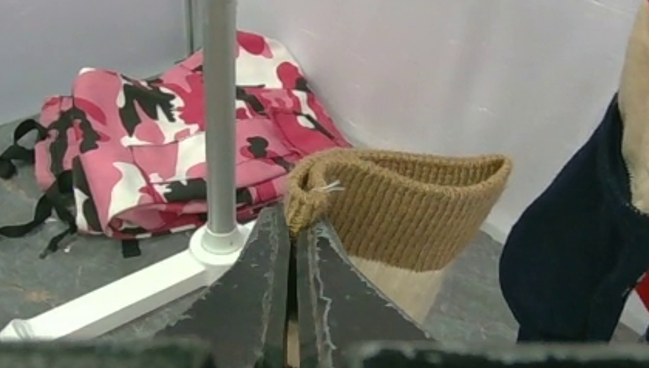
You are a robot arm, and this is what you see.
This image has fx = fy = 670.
(1) Would the tan sock at (x=400, y=204) be farther from the viewpoint than point (x=570, y=107)? Format: JSON
Solution: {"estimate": false}
(2) does the grey rack pole at (x=215, y=5) sit closer to the lens than point (x=487, y=146) does
Format: JSON
Solution: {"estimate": true}
(3) Depth to point (x=388, y=206), please. (in inches) Format: JSON
Solution: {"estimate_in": 5.8}
(4) Find the distance between the tan sock at (x=400, y=204) and the grey rack pole at (x=215, y=5). (in inches) Format: JSON
Solution: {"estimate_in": 12.9}
(5) How far away from the viewer does point (x=608, y=59) sit in inches? Format: JSON
Solution: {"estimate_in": 21.0}
(6) what's the real distance point (x=388, y=206) to point (x=570, y=107)
(in inches) Format: JSON
Solution: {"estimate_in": 18.7}
